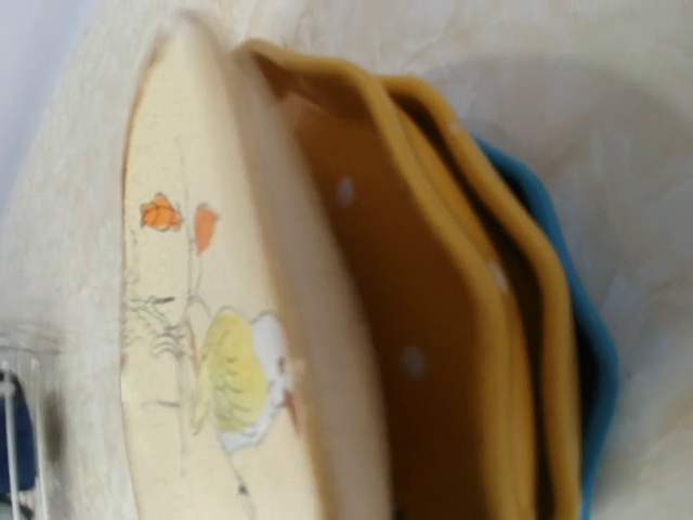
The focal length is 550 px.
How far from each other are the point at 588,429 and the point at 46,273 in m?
0.485

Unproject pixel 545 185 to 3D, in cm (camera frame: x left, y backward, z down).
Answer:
(-5.9, -15.2, -2.1)

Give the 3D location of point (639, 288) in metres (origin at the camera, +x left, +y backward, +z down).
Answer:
(-0.077, -0.133, 0.007)

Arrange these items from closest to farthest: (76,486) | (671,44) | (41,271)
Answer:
(671,44)
(76,486)
(41,271)

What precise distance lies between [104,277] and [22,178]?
282mm

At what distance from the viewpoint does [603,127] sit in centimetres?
14.0

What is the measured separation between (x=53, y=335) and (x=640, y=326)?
1.549 feet

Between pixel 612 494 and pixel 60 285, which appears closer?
pixel 612 494

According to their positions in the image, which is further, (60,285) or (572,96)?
(60,285)

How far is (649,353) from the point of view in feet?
0.429

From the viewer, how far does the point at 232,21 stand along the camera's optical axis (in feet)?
0.879

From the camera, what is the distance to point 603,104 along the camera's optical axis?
0.459 ft

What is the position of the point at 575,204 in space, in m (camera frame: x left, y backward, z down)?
(-0.065, -0.146, -0.016)

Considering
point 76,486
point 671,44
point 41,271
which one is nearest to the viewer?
point 671,44

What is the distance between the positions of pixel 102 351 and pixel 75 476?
0.460 ft

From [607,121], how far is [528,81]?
1.11 inches

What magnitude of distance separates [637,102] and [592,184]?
0.025 meters

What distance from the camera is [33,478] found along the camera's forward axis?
1.339 ft

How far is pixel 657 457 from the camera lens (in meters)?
0.128

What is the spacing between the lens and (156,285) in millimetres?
203

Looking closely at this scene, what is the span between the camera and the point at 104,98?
1.271 feet

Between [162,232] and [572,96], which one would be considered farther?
[162,232]

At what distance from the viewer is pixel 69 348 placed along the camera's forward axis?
0.429 metres
